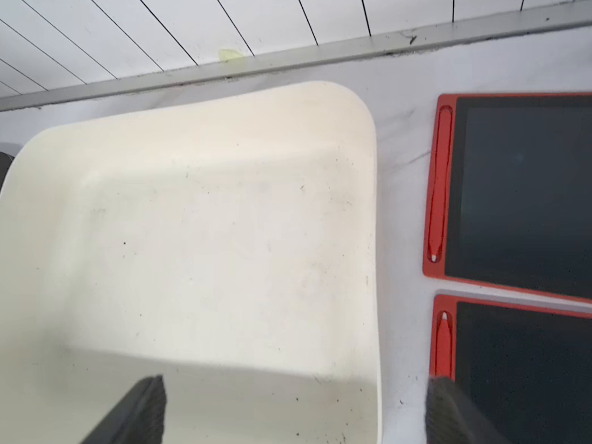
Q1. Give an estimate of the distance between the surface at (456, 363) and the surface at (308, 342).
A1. 104 millimeters.

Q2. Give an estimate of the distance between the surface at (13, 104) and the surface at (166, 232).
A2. 401 millimeters.

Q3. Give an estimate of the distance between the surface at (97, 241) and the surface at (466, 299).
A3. 353 millimeters.

